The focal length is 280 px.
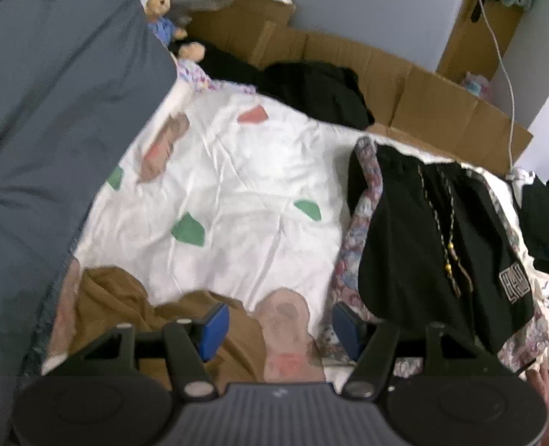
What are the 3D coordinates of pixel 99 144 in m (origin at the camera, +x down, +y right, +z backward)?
(-0.135, -0.288, -0.369)

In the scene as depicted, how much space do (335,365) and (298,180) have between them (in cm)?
33.5

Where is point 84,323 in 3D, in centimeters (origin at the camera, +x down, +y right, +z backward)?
(12.1, -24.0, -26.2)

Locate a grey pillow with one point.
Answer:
(52, 130)

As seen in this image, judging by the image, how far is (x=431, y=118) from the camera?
643mm

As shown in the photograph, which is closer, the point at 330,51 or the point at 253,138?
the point at 253,138

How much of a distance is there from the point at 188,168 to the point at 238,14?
468 millimetres

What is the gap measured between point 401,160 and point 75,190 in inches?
25.18

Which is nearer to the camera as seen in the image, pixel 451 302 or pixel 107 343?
pixel 107 343

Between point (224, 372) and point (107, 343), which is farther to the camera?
point (224, 372)

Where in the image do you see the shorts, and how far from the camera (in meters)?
(423, 241), 0.453 meters

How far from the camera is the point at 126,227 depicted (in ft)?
1.36

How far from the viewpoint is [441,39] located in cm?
50.5

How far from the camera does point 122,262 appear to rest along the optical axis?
380mm

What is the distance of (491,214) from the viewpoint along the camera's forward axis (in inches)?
19.00

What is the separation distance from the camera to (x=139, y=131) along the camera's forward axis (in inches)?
17.92

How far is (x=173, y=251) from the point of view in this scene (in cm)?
39.6

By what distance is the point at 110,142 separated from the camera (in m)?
0.39

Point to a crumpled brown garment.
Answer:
(133, 308)

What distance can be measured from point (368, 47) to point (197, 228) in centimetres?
61.9
